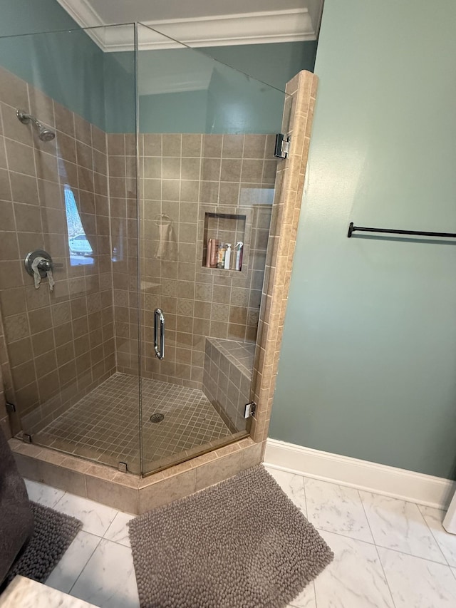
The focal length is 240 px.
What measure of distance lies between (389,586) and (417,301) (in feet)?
3.87

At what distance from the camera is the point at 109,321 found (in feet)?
6.28

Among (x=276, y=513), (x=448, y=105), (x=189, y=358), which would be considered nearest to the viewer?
(x=448, y=105)

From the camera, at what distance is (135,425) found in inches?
58.6

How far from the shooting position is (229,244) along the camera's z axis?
5.99ft

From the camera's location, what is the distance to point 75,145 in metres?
1.52

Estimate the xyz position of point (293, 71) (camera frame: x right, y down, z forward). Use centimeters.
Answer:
(41, -146, 150)

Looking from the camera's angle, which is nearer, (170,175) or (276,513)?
(276,513)

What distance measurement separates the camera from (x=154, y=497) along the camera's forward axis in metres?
1.15

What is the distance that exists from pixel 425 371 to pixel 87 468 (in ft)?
5.63

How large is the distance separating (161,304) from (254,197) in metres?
1.03

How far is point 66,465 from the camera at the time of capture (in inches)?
46.3

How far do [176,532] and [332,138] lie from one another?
1.86 meters

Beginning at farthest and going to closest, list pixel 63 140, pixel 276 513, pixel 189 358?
1. pixel 189 358
2. pixel 63 140
3. pixel 276 513

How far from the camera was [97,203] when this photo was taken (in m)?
1.70

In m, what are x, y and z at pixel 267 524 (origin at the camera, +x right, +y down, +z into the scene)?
(0.19, 1.04, 1.14)

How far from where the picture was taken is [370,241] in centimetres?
109

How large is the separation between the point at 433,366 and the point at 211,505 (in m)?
1.28

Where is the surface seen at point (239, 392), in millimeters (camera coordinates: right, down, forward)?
(74, 559, 1518)

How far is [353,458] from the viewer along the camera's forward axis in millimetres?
1347

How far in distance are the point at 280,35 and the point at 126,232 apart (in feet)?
5.07

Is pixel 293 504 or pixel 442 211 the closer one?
pixel 442 211

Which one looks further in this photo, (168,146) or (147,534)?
(168,146)
